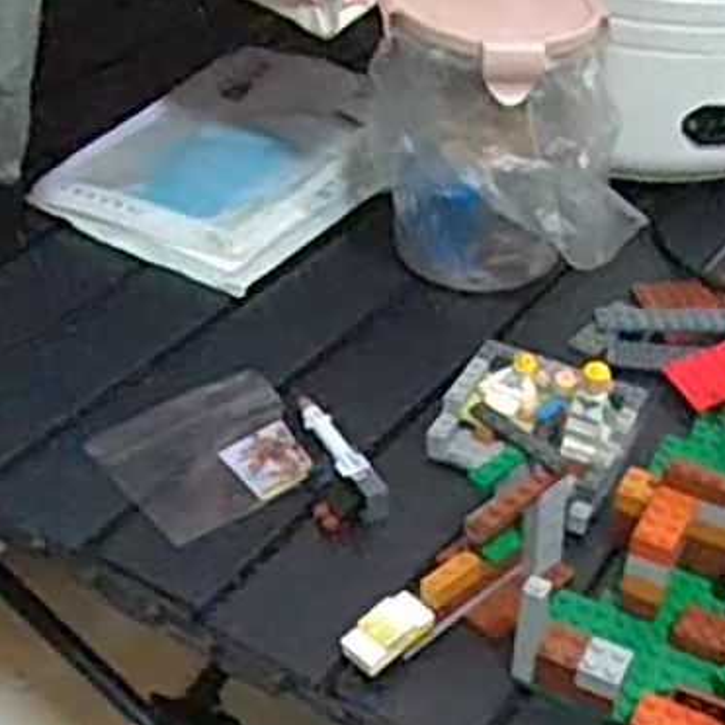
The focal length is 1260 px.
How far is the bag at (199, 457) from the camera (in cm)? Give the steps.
Endpoints: (113, 483), (282, 398)
True span ≈ 8.2 cm
Apparent span = sqrt((282 - 113)^2 + (483 - 398)^2) = 189 px
Distance from the camera = focal length * true span / apparent span = 1260 * 8.2 / 189 = 54.7 cm
